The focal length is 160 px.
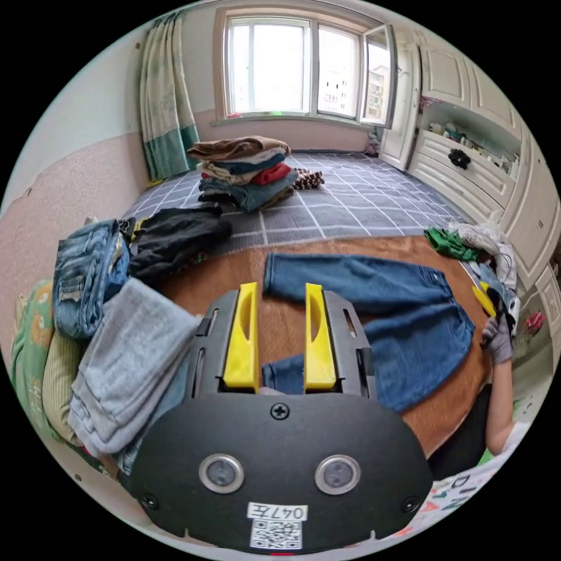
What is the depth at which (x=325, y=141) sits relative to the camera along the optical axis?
186.7cm

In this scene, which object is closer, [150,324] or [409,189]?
[150,324]

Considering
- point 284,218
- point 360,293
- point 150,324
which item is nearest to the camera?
point 150,324

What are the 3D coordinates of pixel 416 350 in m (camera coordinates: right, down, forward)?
(0.393, 0.192, 0.359)

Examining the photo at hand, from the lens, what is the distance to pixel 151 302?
32.1cm

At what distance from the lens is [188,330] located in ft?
0.993

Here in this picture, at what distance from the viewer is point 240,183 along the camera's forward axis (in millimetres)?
660

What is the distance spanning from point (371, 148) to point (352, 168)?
45.27 inches

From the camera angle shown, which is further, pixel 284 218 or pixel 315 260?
pixel 284 218

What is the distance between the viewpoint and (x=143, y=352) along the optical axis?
251 millimetres

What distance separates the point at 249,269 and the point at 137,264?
0.378 meters

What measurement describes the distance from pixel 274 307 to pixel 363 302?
0.270m

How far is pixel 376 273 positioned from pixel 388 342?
0.834 feet

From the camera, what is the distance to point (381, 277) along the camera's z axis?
1.693 feet

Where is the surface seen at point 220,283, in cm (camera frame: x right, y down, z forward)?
(-20.3, -0.7, 51.4)

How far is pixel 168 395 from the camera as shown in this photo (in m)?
0.237

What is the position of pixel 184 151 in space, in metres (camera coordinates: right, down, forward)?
(-1.126, -1.536, 1.306)

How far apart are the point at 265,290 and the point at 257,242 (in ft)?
0.763

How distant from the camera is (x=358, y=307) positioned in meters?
0.466

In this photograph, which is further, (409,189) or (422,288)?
(409,189)

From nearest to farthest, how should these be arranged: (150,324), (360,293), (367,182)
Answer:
1. (150,324)
2. (360,293)
3. (367,182)

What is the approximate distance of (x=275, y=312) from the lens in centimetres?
45.4

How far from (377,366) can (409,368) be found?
10.1 centimetres
